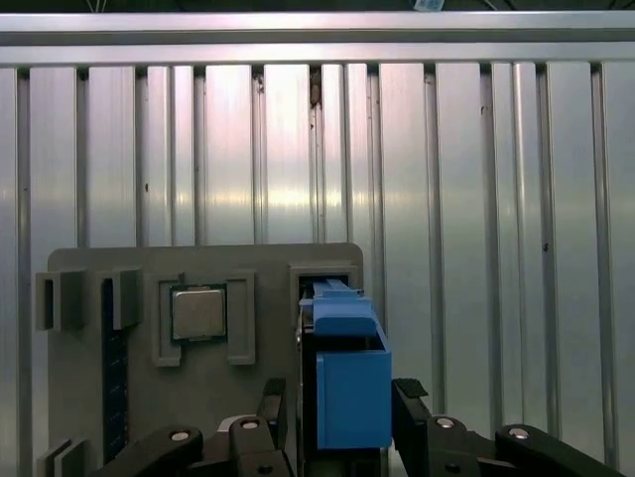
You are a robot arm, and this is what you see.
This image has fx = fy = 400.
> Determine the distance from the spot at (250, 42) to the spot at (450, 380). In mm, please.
Straight line: 271mm.
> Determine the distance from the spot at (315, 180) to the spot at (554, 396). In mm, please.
Straight line: 224mm.
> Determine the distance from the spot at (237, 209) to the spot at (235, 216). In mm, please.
Straight line: 5mm.
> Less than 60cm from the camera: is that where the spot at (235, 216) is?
Yes
